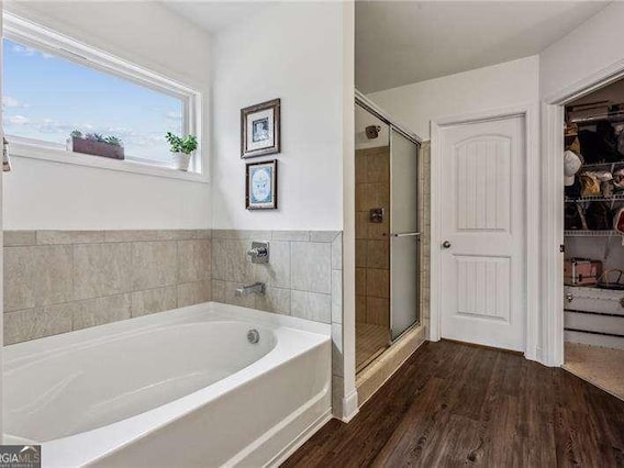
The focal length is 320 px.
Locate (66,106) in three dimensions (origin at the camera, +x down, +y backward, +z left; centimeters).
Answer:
(-70, -183, 135)

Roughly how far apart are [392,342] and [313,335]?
3.13 ft

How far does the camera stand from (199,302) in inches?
92.1

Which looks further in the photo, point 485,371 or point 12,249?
point 485,371

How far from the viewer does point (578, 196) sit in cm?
272

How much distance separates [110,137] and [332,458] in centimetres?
208

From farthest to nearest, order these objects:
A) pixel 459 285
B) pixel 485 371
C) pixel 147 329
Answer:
pixel 459 285
pixel 485 371
pixel 147 329

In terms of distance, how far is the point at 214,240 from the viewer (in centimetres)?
241

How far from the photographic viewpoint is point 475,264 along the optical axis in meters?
2.88

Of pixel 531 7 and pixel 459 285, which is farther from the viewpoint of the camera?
pixel 459 285

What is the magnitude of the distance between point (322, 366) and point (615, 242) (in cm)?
306

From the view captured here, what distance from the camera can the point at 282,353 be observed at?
1589 mm

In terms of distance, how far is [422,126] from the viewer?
3064 millimetres

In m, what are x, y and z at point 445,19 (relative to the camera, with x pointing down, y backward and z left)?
(-1.47, -2.17, -0.92)

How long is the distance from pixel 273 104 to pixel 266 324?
138 centimetres

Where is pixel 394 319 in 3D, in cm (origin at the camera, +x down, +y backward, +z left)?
(69, -258, -67)

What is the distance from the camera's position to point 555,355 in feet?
7.92

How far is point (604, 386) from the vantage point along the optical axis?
6.75ft

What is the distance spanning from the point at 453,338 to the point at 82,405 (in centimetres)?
279

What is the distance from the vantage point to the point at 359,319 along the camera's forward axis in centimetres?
234

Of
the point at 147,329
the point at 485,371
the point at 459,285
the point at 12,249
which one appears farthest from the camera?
the point at 459,285

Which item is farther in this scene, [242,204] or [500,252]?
[500,252]

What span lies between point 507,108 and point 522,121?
17 centimetres
